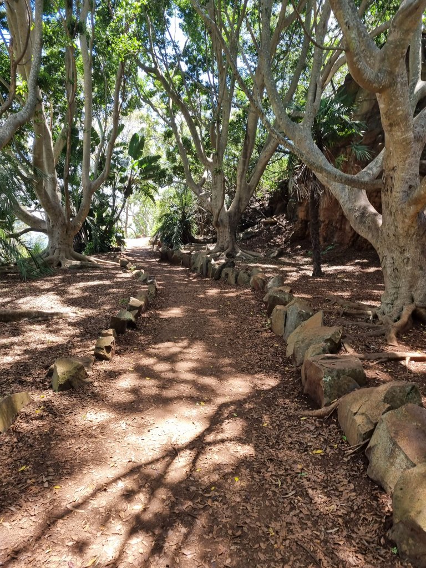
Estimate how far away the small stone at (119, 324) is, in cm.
493.4
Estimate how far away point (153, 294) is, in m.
7.352
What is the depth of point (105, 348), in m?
4.215
